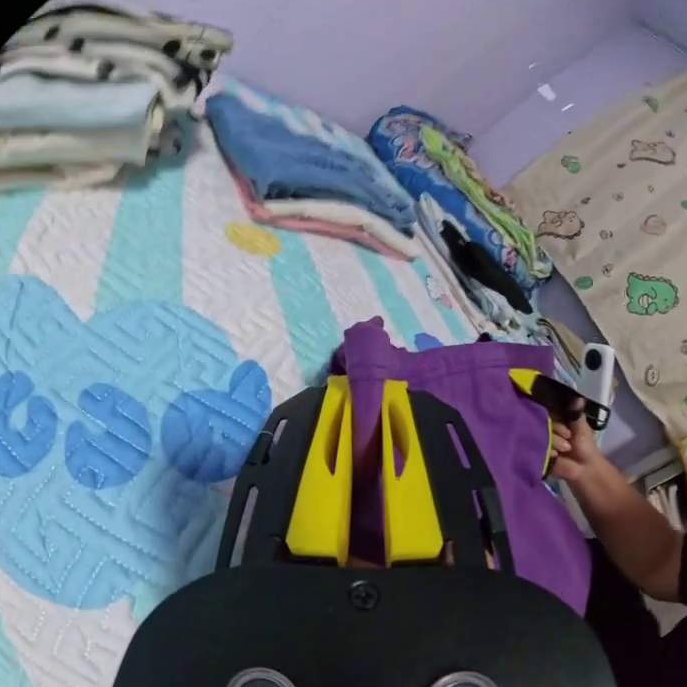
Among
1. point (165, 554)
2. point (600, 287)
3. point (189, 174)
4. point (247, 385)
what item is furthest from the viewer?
point (600, 287)

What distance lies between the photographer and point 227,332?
234 mm

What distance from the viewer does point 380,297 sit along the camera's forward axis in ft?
1.42

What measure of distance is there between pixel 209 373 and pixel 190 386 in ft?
0.06

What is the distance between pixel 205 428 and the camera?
17.6 centimetres

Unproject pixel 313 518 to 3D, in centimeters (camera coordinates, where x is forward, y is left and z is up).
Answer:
(6.4, 0.9, -4.5)

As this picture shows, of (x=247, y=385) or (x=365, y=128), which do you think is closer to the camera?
(x=247, y=385)

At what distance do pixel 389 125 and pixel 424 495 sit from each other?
166.1 centimetres

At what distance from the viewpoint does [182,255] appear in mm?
252

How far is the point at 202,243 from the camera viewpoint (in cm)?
27.6

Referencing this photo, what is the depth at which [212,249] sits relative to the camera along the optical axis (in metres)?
0.28

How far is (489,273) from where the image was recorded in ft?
2.10

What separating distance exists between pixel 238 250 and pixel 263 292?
6.4 cm

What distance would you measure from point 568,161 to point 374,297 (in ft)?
5.21

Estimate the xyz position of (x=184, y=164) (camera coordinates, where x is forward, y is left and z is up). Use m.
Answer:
(0.329, 0.229, 0.259)

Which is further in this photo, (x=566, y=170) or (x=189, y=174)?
(x=566, y=170)

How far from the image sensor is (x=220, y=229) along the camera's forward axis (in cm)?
30.3

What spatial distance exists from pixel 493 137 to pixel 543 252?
86.7 cm

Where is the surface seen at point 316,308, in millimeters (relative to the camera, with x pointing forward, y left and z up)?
(322, 31, 40)

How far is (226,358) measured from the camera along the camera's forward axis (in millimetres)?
218

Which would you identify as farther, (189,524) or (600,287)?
(600,287)

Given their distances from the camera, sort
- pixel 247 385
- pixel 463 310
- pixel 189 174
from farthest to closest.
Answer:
pixel 463 310 → pixel 189 174 → pixel 247 385

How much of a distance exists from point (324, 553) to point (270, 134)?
0.53m
